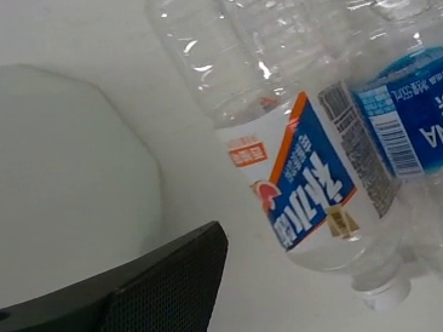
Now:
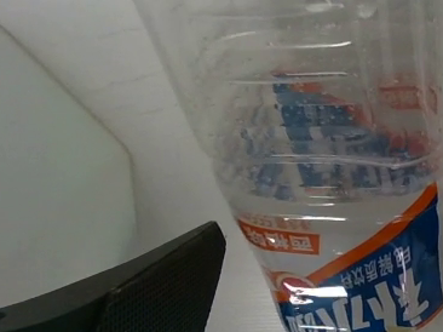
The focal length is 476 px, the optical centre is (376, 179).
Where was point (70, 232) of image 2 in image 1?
[117, 197]
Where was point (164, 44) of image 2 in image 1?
[180, 88]
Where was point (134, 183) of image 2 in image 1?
[163, 188]
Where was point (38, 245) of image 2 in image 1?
[97, 195]
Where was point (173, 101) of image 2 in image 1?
[185, 124]
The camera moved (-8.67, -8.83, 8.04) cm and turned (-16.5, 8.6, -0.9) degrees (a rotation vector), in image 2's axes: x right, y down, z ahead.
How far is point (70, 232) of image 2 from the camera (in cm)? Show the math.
Match in image 1: (117, 197)
Lens distortion: too large to triangulate
Depth ≈ 16.9 cm
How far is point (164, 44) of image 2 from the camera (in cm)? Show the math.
Match in image 1: (180, 88)
Lens distortion: small
Corrected for the turn = (180, 88) rotated by (16.5, -8.6, 0.9) degrees = (64, -87)
Disparity in y = -87 - 44 = -131 px
Pixels from centre = -87 - 179 = -266 px
Depth = (focal length × move down - pixels from centre × move ahead) / disparity = (476 × (-8.83) - (-266) × 8.04) / (-131) = (-4203.08 - (-2138.64)) / (-131) = -2064.44 / (-131) = 15.8 cm
